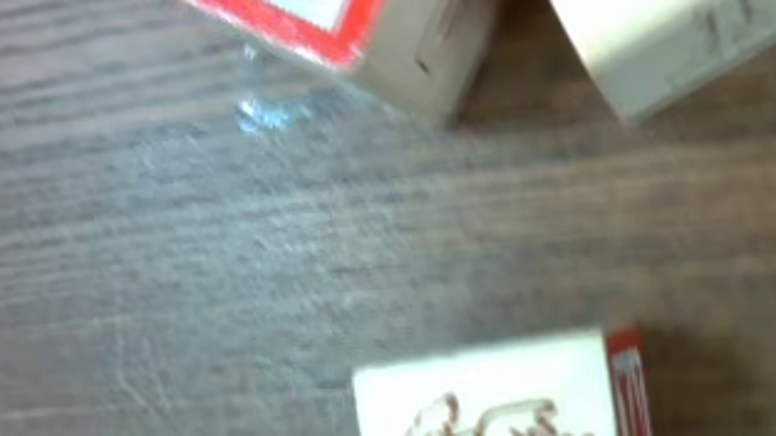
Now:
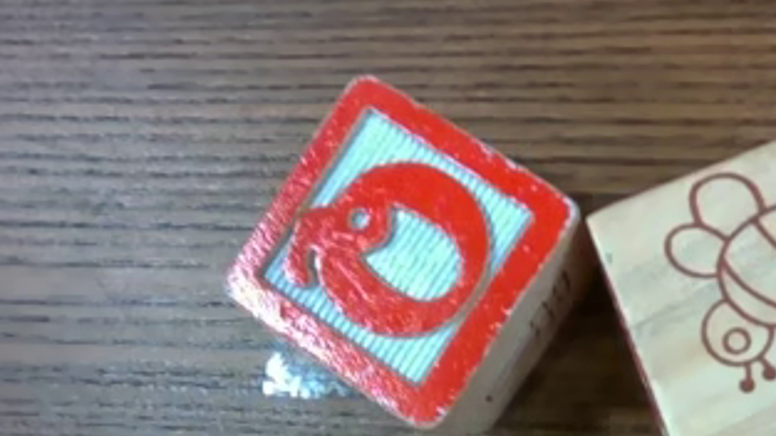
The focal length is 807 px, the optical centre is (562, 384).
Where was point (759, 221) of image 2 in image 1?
out of view
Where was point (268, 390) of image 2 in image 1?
[245, 127]
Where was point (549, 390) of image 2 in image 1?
[498, 77]
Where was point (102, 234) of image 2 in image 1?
[78, 8]
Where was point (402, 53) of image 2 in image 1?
out of view
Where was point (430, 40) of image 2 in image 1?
out of view
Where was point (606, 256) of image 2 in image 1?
out of view
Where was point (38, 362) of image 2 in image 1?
[48, 141]
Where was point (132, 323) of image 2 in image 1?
[119, 88]
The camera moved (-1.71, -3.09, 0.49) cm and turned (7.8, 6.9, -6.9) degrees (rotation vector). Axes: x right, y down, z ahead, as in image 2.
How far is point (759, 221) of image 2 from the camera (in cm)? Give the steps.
Same point in image 1: out of view, so can't triangulate
Depth: about 8.3 cm
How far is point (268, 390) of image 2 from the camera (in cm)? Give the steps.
Same point in image 1: (245, 127)
Lens distortion: small
With the camera's turn undone = (245, 127) rotated by (-7.8, -6.9, 6.9) degrees = (169, 191)
Shift in y = 191 - 390 = -199 px
Pixels from centre = 191 - 384 = -193 px
Depth = (focal length * move down - pixels from centre * move ahead) / shift = (807 * (-3.09) - (-193) * 0.49) / (-199) = (-2493.63 - (-94.57)) / (-199) = -2399.06 / (-199) = 12.1 cm
